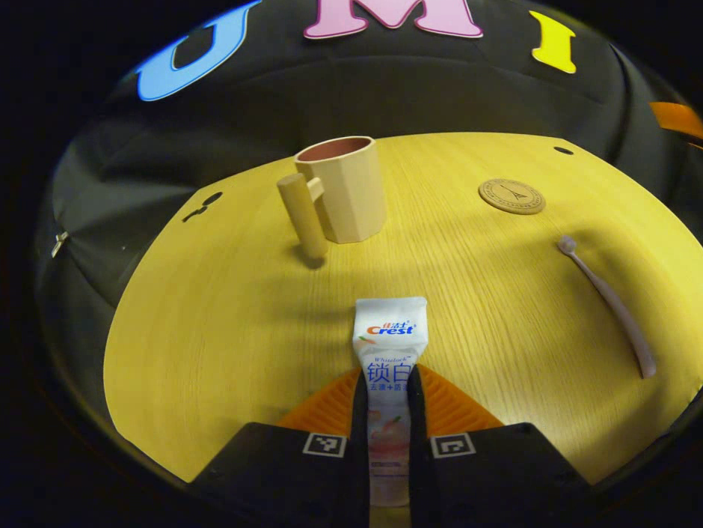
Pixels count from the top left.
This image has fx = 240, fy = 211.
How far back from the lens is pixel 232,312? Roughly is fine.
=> approximately 21 centimeters
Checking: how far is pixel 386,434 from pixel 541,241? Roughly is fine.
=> approximately 24 centimeters
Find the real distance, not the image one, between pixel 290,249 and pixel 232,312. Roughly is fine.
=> approximately 10 centimeters
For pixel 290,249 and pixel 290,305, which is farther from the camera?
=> pixel 290,249
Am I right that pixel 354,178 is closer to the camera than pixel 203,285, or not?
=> yes
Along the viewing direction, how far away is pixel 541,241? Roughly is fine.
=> approximately 19 centimeters
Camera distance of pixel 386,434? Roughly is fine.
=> approximately 10 centimeters
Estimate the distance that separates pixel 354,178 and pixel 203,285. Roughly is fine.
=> approximately 22 centimeters
